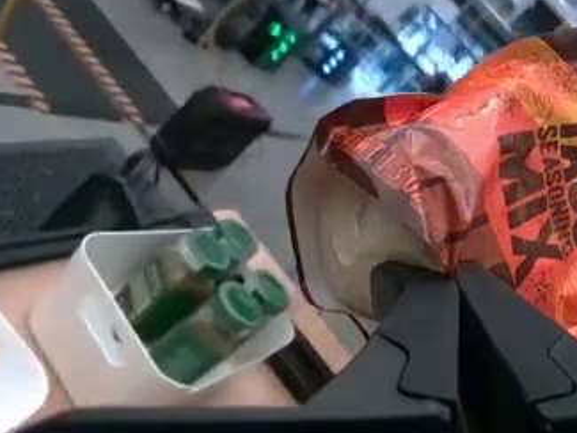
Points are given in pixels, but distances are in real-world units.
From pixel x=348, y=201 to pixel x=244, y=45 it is 496.5cm.
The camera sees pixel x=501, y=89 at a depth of 11.8cm.
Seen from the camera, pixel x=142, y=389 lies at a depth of 42.2cm.
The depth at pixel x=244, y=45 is 485.3cm.
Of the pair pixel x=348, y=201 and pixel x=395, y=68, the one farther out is pixel x=395, y=68.
